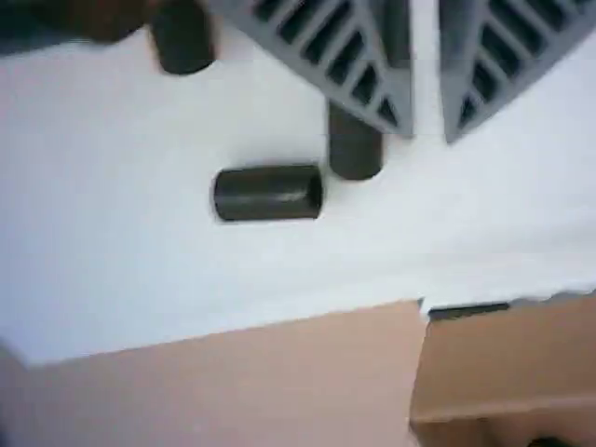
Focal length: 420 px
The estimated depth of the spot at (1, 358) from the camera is 21.4 centimeters.
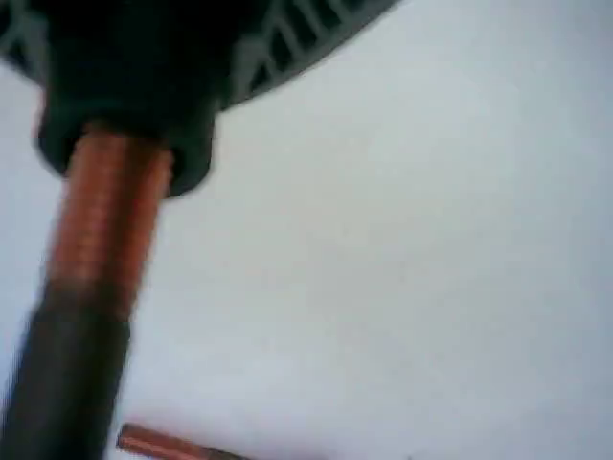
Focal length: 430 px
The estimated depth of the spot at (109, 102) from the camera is 5.7 centimeters.
